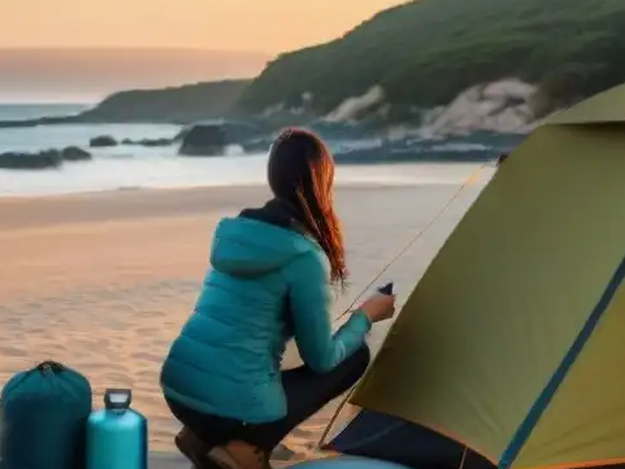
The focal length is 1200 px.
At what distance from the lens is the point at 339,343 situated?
16.0ft

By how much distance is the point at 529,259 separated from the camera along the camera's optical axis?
5.23 metres

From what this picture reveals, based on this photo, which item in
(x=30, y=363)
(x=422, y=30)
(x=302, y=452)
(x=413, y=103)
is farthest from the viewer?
(x=422, y=30)

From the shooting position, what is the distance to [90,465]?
4529 mm

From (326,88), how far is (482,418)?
6087 centimetres

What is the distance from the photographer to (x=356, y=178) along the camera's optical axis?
2542 cm

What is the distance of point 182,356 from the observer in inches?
192

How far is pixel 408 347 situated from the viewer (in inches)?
213

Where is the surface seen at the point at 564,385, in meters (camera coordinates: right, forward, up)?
(1.01, 4.81, -0.60)

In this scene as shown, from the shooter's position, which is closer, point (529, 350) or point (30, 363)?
point (529, 350)

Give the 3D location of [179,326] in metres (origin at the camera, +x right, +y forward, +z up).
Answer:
(-0.98, 8.90, -0.69)

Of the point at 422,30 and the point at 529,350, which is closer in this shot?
the point at 529,350

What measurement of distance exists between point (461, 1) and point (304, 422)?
72.6 meters

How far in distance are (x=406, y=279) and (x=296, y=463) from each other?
6331 millimetres

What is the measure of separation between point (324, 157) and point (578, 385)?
1361 millimetres

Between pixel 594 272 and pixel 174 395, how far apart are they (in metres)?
1.81

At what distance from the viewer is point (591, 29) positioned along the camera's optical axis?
53.3 m

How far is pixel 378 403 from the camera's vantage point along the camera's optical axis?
537 centimetres

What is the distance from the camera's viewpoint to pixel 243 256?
15.4ft

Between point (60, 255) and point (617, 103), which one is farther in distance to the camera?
point (60, 255)

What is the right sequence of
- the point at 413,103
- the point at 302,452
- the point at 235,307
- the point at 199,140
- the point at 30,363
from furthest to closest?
the point at 413,103 → the point at 199,140 → the point at 30,363 → the point at 302,452 → the point at 235,307

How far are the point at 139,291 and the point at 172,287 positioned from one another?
365mm

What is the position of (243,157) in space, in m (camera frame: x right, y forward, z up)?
(-2.13, 37.18, 2.36)
